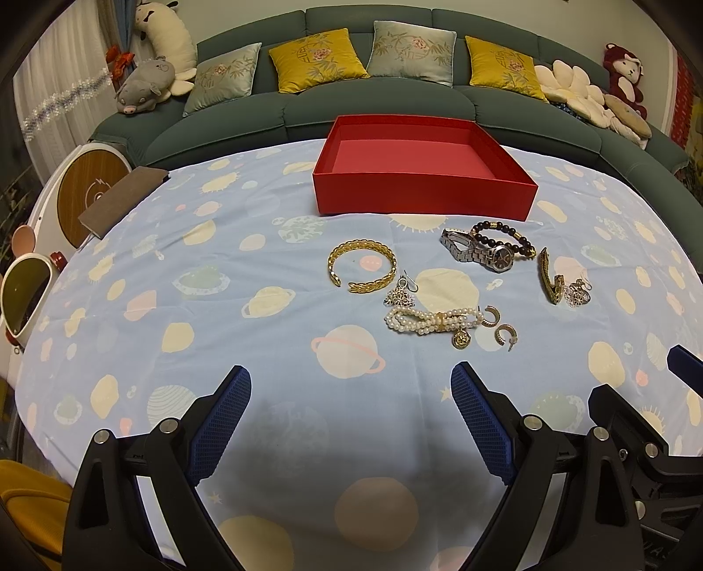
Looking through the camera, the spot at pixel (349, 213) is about 0.278 m away.
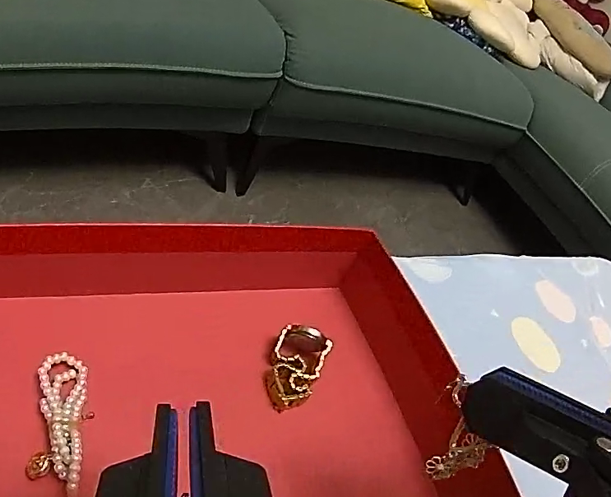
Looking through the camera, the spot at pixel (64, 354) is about 0.205 m away.
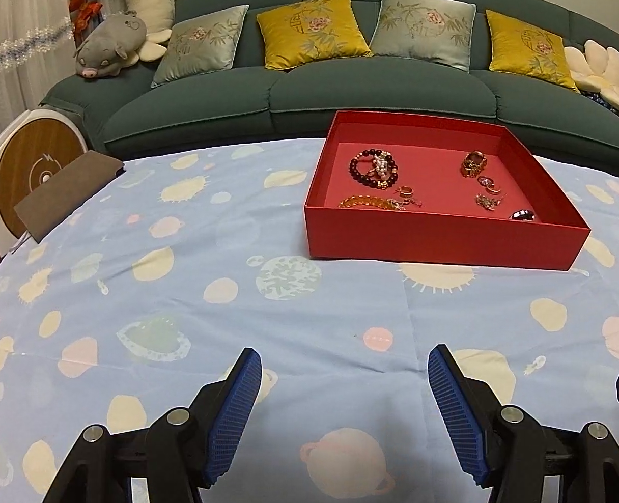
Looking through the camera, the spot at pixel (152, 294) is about 0.247 m away.
